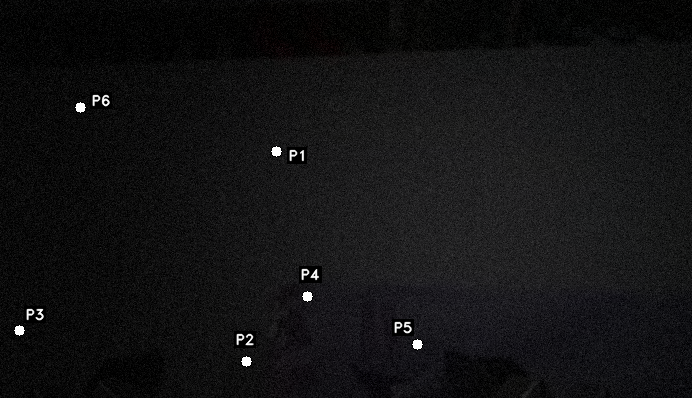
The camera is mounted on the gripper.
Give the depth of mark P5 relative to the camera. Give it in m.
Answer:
0.279 meters.
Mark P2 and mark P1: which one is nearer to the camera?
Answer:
Mark P2.
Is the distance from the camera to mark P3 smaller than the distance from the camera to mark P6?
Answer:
Yes.
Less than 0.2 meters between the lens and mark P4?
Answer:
No.
